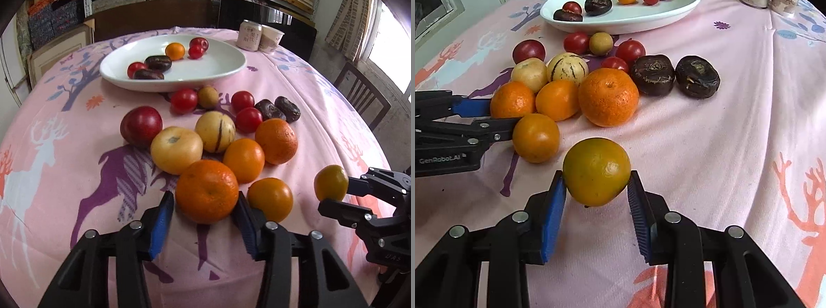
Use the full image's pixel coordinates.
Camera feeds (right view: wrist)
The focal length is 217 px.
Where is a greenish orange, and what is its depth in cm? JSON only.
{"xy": [596, 176], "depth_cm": 10.4}
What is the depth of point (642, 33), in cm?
25.8
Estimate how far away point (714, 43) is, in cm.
22.3
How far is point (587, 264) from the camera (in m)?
0.111
